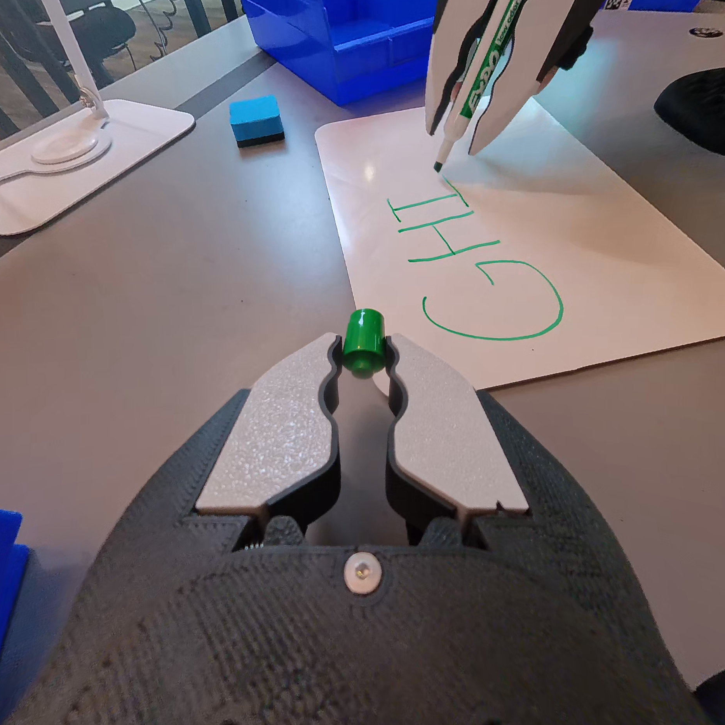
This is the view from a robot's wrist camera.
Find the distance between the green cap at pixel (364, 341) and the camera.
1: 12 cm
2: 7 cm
1
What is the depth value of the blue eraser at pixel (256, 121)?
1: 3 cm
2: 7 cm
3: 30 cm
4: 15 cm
3
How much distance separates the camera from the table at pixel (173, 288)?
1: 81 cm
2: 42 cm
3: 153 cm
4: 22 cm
4
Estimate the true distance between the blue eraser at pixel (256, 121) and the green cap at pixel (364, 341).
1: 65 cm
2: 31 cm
2
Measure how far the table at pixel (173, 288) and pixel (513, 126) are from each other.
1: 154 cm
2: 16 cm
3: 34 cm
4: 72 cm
3
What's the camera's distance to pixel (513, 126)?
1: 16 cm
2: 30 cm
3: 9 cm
2
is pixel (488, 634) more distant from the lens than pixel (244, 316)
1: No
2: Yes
1
